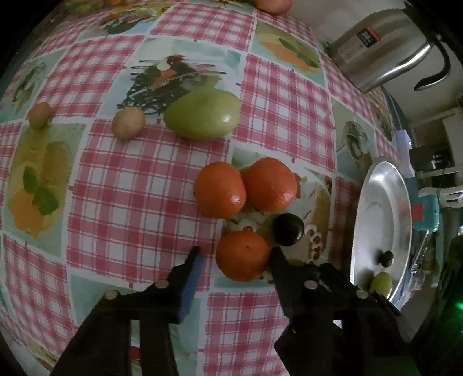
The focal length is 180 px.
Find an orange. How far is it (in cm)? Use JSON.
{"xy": [270, 184], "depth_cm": 11.3}
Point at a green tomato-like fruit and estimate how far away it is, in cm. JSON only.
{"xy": [205, 114], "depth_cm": 9.9}
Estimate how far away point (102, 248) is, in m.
0.100
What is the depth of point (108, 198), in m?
0.105
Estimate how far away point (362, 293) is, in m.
0.065
